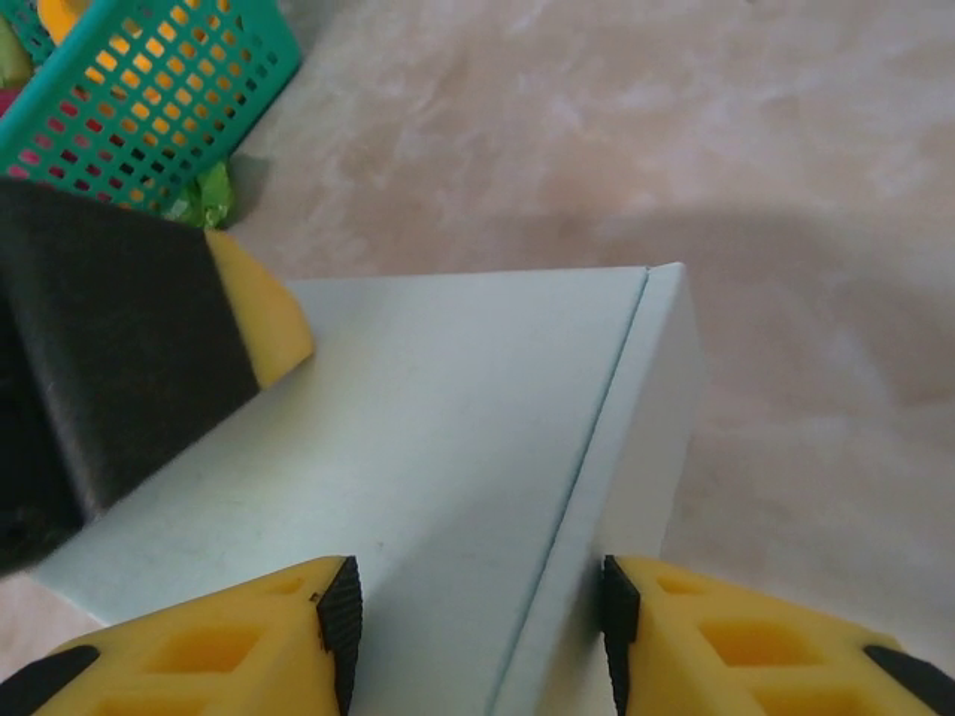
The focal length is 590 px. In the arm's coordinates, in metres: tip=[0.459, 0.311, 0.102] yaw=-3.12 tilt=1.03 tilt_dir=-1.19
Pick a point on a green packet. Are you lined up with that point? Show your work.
Green packet: at (203, 205)
Going straight down, the gripper lands at: (486, 587)
Error right in the picture ~ -0.216 m
Error up in the picture ~ 0.228 m
Picture right, in the arm's axes = (cos(yaw), sin(yaw)) = (cos(-3.12), sin(-3.12)) = (-1.000, -0.022)
Picture up, in the arm's axes = (-sin(yaw), cos(yaw)) = (0.022, -1.000)
Move = error right * picture right + error up * picture up = -0.216 * (-1.000, -0.022) + 0.228 * (0.022, -1.000) = (0.221, -0.223) m
New position = tip + move = (0.459, 0.311) + (0.221, -0.223) = (0.680, 0.088) m
Distance to move = sqrt(0.221**2 + (-0.223)**2) = 0.314 m
Lined up (within 0.02 m)? 0.314 >= 0.02, so no
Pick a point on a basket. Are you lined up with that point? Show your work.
Basket: at (157, 85)
Going straight down, the gripper lands at: (486, 587)
Error right in the picture ~ -0.206 m
Error up in the picture ~ 0.271 m
Picture right, in the arm's axes = (cos(yaw), sin(yaw)) = (cos(-3.12), sin(-3.12)) = (-1.000, -0.022)
Picture up, in the arm's axes = (-sin(yaw), cos(yaw)) = (0.022, -1.000)
Move = error right * picture right + error up * picture up = -0.206 * (-1.000, -0.022) + 0.271 * (0.022, -1.000) = (0.212, -0.266) m
New position = tip + move = (0.459, 0.311) + (0.212, -0.266) = (0.671, 0.045) m
Distance to move = sqrt(0.212**2 + (-0.266)**2) = 0.340 m
Lined up (within 0.02 m)? 0.340 >= 0.02, so no
